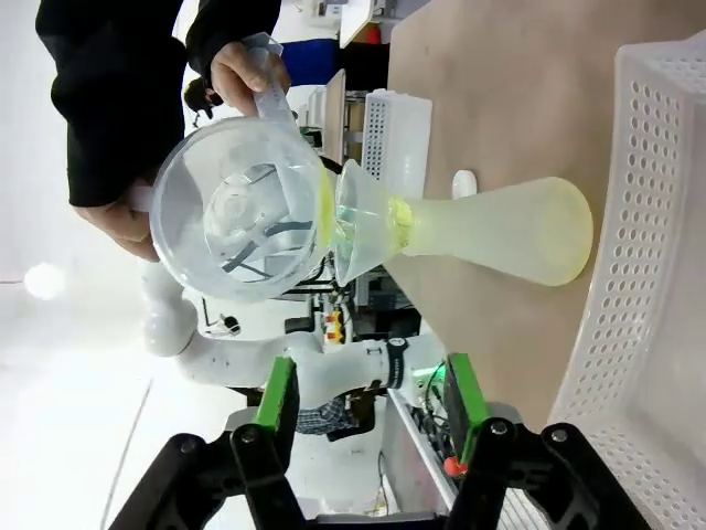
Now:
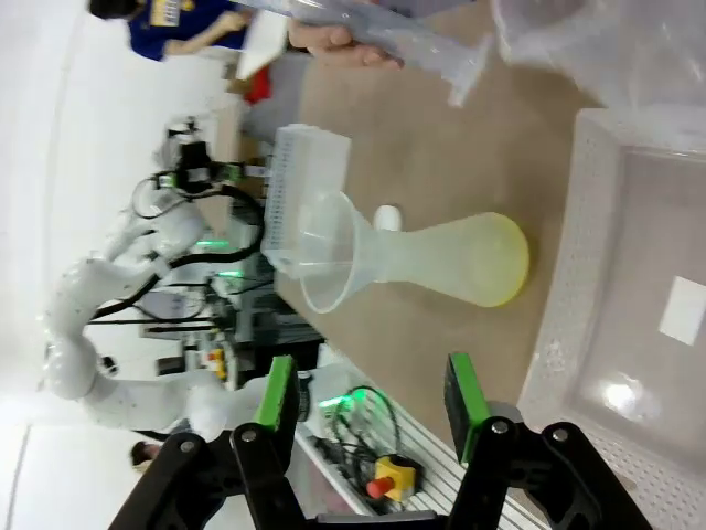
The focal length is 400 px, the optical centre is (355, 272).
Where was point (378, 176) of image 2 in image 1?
[457, 138]
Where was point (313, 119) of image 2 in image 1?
[399, 83]
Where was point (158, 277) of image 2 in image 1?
[256, 244]
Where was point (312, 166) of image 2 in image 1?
[393, 131]
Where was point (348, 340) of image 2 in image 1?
[433, 310]
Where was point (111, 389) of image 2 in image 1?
[207, 348]
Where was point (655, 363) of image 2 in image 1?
out of view
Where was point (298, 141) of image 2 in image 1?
[384, 107]
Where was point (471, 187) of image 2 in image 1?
[539, 147]
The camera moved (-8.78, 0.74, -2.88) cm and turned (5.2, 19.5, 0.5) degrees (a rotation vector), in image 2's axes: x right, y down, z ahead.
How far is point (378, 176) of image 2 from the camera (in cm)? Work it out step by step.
In image 1: (457, 138)
Lens distortion: too large to triangulate
Depth by eye ≈ 63.8 cm
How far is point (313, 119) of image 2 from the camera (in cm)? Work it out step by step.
In image 1: (399, 83)
Lens distortion: too large to triangulate
Depth by eye ≈ 85.7 cm
